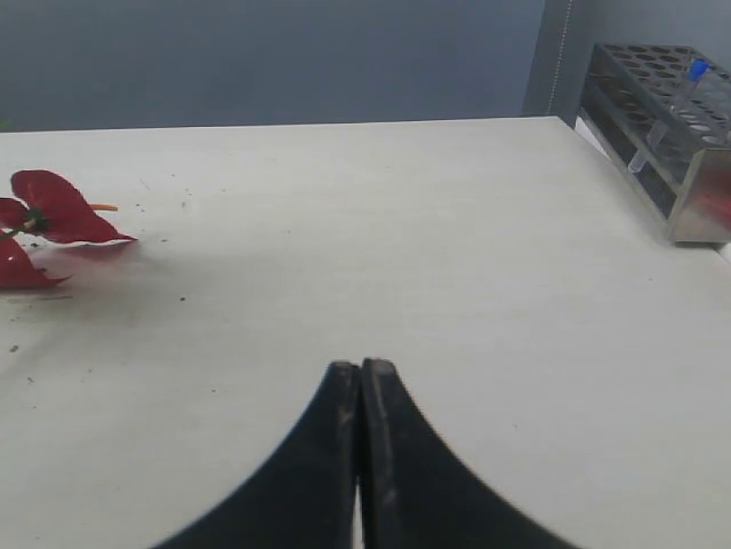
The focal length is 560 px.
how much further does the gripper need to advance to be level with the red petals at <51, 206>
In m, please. About 0.287 m
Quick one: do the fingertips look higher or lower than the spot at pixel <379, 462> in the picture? Higher
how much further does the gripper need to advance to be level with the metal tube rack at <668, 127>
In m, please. About 0.364 m
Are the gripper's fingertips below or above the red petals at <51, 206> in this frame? Below
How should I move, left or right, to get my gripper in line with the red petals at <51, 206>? Left
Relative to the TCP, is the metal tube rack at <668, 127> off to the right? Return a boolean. True
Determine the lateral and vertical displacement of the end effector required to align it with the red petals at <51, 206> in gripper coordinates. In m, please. 0.216 m left, 0.039 m down
